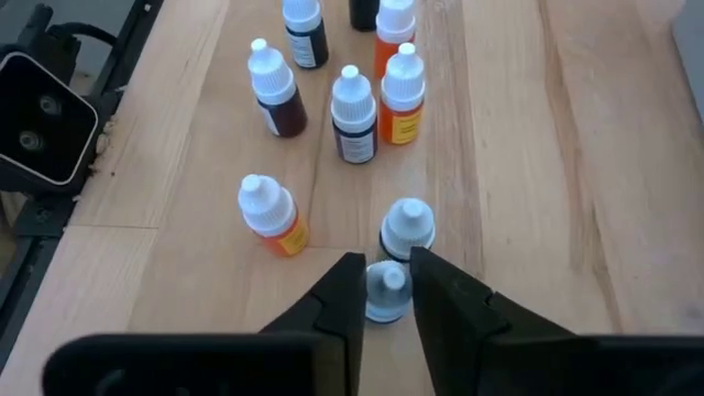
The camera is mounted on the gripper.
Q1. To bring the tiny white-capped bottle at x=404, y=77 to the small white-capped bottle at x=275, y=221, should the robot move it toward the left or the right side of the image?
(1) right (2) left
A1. (2)

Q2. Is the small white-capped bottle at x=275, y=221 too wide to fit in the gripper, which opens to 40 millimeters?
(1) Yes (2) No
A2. (2)

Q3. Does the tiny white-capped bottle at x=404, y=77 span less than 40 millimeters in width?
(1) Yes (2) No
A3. (1)

